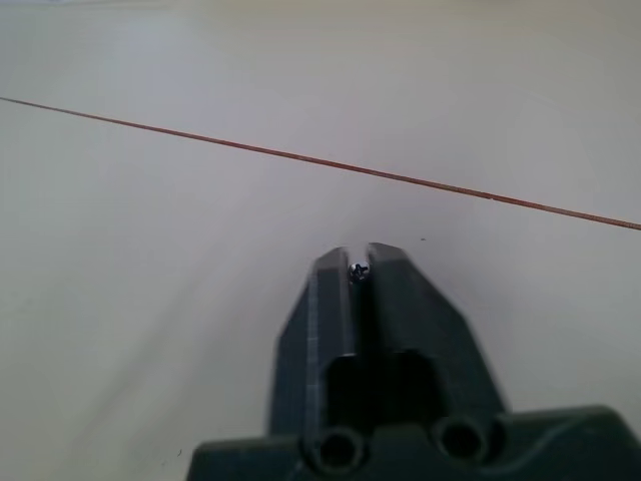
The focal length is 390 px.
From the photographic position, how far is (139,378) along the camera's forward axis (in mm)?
106

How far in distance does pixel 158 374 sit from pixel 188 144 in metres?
0.102

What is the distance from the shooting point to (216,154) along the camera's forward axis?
16.5 cm

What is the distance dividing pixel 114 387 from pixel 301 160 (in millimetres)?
101

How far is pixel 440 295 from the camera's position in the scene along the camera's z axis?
73mm

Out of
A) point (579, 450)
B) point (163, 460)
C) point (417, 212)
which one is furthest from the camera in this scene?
point (417, 212)

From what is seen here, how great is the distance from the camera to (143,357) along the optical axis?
110 mm

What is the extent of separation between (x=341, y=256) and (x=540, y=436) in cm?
5.0

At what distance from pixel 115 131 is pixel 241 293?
116 mm

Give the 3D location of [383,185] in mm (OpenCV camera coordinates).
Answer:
(23, -20, 145)

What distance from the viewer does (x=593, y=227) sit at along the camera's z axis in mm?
126

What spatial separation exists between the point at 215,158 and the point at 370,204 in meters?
0.069

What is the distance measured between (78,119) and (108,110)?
15 millimetres

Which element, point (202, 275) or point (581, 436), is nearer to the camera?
point (581, 436)

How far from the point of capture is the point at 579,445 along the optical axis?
0.047 metres

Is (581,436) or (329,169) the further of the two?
(329,169)

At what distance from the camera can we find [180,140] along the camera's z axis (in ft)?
0.571

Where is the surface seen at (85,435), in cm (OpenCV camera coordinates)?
(-5.9, 4.9, 9.8)

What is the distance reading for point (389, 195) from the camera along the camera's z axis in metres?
0.142

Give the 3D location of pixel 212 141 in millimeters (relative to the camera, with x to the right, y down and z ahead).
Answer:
(-47, -42, 172)

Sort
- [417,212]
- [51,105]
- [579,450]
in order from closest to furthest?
[579,450] < [417,212] < [51,105]

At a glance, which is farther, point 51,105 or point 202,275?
point 51,105

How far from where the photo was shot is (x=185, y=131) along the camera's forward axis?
0.585 feet
